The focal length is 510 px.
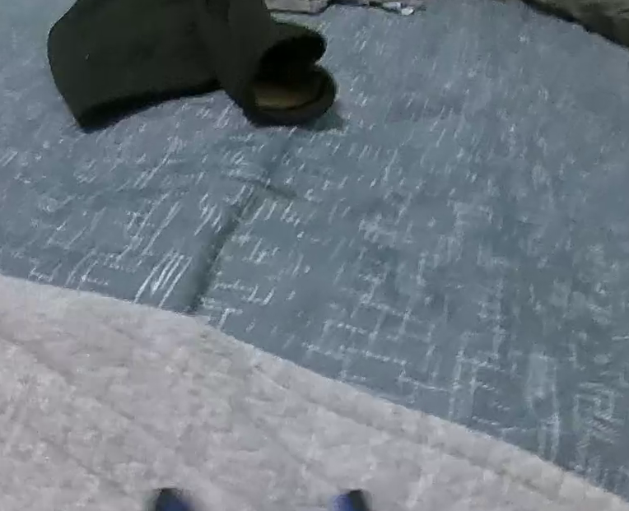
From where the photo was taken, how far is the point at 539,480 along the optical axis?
0.389 feet

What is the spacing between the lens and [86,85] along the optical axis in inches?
10.49

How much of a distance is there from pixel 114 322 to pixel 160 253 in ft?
0.195

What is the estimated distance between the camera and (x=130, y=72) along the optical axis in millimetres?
275

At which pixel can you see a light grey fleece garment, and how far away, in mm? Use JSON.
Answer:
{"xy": [14, 437], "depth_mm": 107}

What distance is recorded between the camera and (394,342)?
0.167 meters

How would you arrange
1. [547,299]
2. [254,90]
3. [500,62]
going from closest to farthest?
[547,299] → [254,90] → [500,62]

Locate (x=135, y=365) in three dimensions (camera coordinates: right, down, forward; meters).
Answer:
(-0.046, 0.027, 0.121)

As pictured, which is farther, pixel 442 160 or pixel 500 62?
pixel 500 62

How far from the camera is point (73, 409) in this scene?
11.3cm

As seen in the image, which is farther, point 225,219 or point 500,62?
point 500,62

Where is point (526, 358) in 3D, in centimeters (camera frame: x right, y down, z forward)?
(7.7, 3.3, 16.9)

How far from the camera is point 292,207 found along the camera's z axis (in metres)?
0.211

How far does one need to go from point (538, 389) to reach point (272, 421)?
0.097 m

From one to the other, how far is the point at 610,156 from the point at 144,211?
0.956 feet

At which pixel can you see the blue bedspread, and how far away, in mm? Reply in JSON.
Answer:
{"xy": [508, 239], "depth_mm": 215}

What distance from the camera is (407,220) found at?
0.702ft

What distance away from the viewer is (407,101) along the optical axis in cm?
29.9

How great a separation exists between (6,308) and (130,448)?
0.057 m
